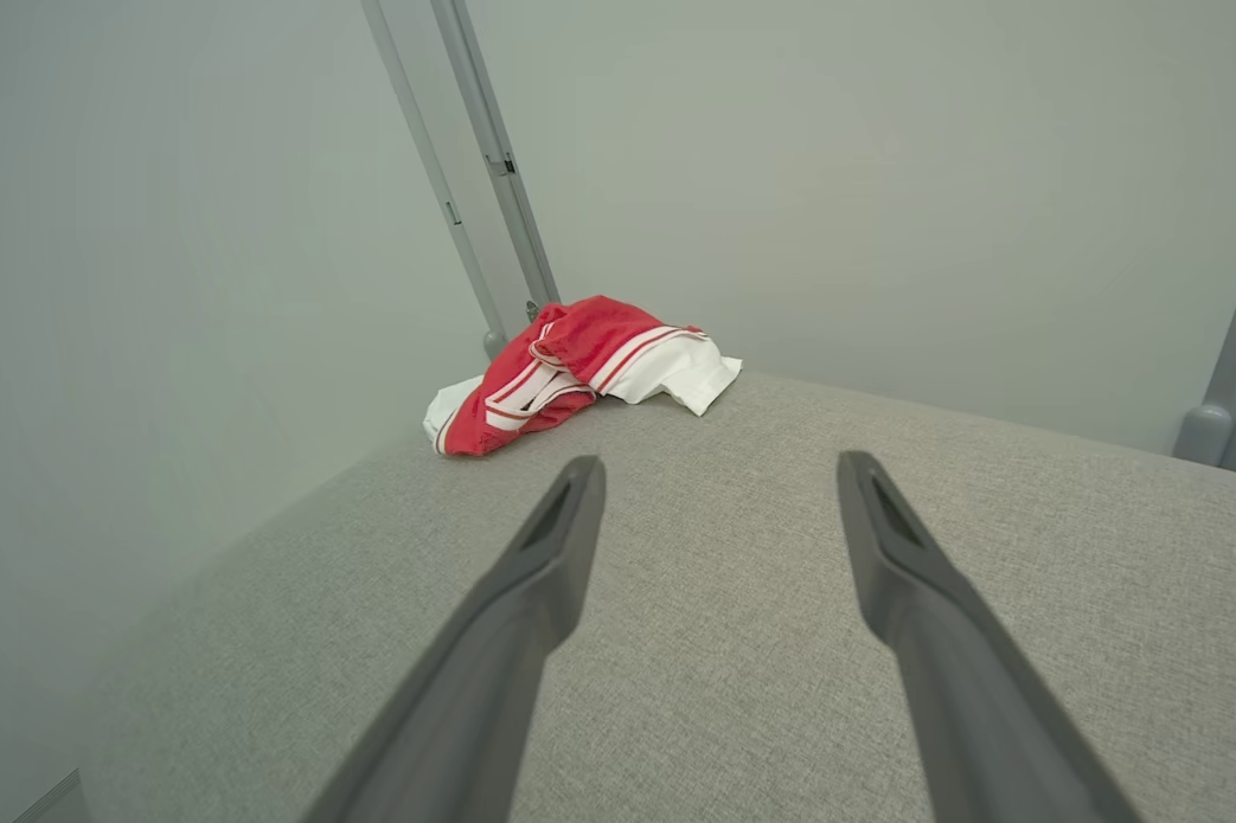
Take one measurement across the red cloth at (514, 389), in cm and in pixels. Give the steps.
Actual size ≈ 19.4 cm
Edges: (440, 439), (638, 308)
Size in the image = √((638 - 440)² + (439 - 308)²) = 237 px
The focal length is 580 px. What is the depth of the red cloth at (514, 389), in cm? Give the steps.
Distance = focal length · actual size / size in the image = 580 · 19.4 / 237 = 47.5 cm
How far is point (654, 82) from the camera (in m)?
0.692
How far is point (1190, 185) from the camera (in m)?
0.458
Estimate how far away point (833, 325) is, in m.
0.720
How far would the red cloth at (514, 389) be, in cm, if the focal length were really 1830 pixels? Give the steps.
Distance = focal length · actual size / size in the image = 1830 · 19.4 / 237 = 149.8 cm
